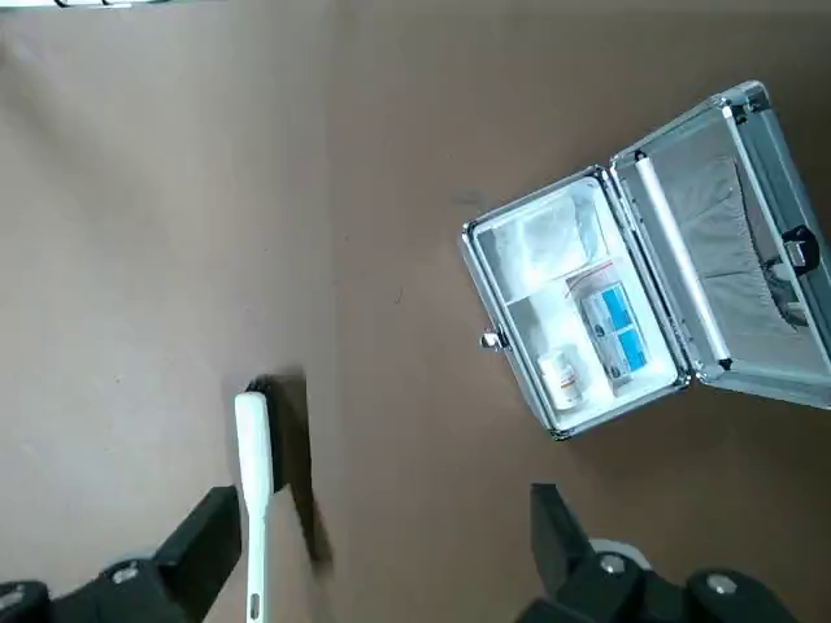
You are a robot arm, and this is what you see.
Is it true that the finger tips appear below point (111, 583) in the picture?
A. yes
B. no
B.
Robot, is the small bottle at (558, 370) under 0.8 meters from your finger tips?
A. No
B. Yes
B.
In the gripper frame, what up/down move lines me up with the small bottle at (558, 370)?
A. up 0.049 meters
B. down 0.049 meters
B.
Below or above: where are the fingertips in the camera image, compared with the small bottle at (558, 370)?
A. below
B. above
A.
